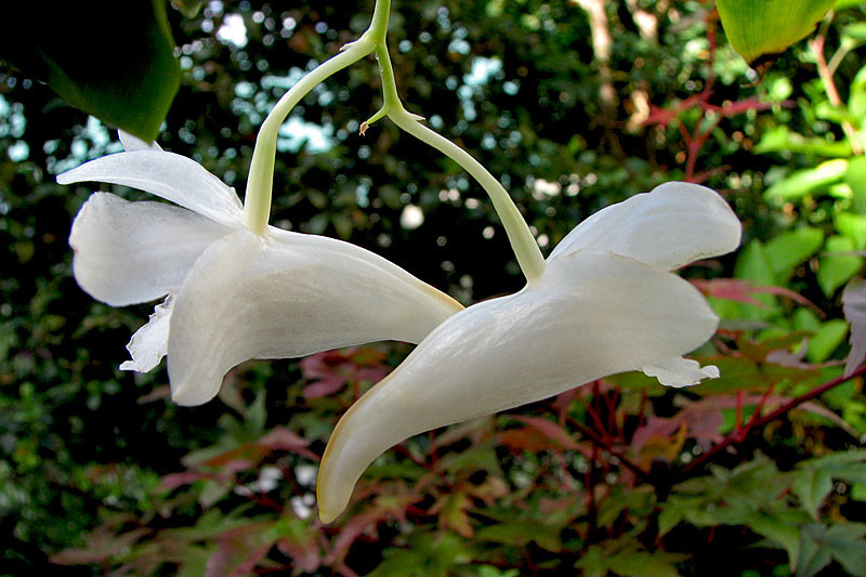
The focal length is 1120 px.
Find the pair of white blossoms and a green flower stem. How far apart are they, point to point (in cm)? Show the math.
Pair of white blossoms: at (382, 301), depth: about 16.6 cm
Green flower stem: at (468, 165), depth: about 16.3 cm
Offset in the image plane: about 2.3 cm
Depth offset = 16.6 - 16.3 = 0.3 cm
Straight-line distance = sqrt(offset in the image plane^2 + depth offset^2) = sqrt(2.3^2 + 0.3^2) = 2.3 cm
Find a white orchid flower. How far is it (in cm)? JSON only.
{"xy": [551, 329], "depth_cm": 15.5}
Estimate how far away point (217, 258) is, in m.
0.156
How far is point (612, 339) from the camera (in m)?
0.154
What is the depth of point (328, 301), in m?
0.164
